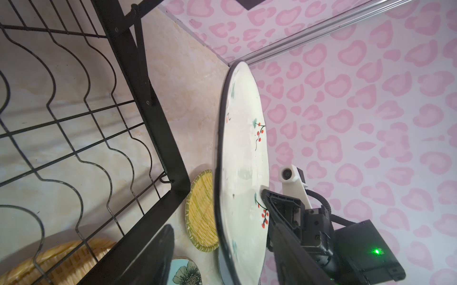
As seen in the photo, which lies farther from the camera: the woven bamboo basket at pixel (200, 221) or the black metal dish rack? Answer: The woven bamboo basket is further.
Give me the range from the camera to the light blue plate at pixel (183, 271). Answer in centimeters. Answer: 31.6 centimeters, roughly.
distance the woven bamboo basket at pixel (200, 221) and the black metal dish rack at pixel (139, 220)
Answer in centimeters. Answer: 15.3 centimeters
